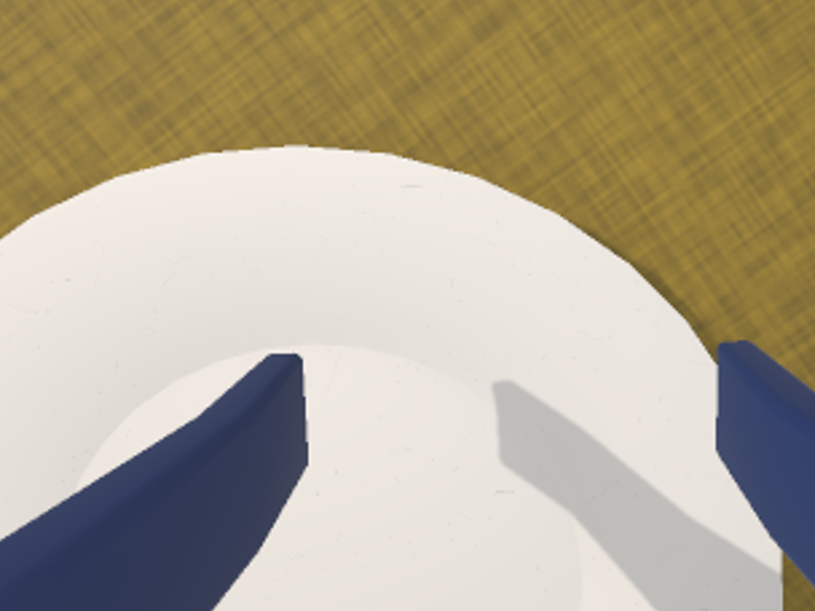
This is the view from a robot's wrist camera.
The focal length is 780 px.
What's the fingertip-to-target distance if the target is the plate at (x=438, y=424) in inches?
2.9
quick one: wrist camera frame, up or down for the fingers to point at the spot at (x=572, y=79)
up
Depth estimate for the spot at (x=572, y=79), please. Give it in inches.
8.1
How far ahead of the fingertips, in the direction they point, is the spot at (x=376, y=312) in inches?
2.4
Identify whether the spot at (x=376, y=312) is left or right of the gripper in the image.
left
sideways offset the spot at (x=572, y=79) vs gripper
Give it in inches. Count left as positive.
-0.7
